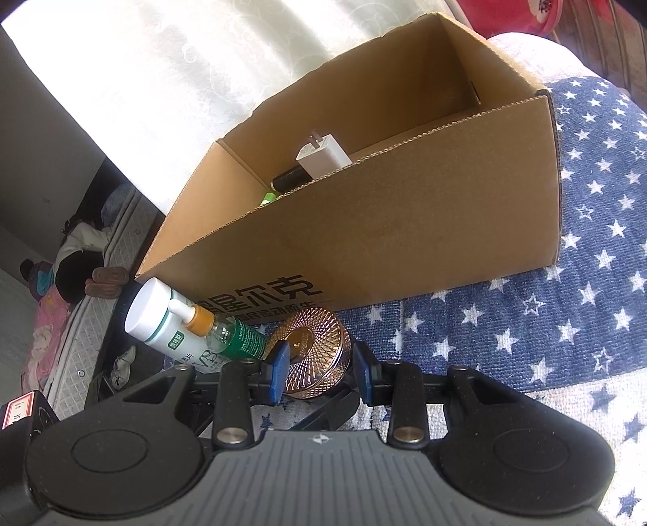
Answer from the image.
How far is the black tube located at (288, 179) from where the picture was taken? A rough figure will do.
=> That's 359 mm.
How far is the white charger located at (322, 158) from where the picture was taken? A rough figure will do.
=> That's 287 mm.
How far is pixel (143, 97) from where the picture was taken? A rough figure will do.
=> That's 395 mm.
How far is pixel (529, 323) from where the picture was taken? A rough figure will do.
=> That's 135 mm.
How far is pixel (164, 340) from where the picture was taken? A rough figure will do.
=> That's 204 mm.
